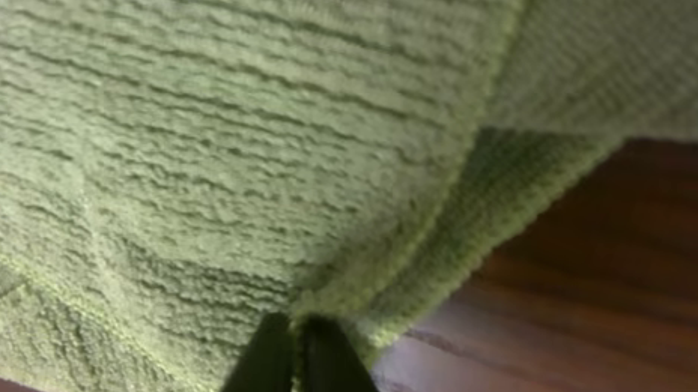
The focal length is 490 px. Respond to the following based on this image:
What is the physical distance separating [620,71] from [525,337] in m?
0.052

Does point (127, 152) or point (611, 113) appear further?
point (127, 152)

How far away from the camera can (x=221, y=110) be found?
94 millimetres

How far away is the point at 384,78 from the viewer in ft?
0.275

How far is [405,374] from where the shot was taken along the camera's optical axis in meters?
0.112

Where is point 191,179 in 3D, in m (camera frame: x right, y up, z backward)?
(-0.032, 0.003, -0.098)

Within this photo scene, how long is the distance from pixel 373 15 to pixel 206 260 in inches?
2.35

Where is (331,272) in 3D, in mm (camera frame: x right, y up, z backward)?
(-4, -15, -96)

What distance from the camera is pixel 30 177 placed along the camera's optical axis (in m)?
0.116

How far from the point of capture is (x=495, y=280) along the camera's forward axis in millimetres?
99

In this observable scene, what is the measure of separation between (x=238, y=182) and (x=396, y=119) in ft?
0.110

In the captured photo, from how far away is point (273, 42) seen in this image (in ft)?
0.285

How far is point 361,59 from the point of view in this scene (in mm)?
84

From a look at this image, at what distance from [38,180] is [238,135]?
0.061 m

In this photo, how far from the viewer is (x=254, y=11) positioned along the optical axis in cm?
8.8

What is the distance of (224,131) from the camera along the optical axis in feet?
0.312

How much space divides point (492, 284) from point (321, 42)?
56mm

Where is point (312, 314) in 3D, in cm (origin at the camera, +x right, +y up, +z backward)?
(-0.8, -2.4, -10.0)

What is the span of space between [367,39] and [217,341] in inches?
2.82

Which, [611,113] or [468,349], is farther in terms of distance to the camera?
[468,349]
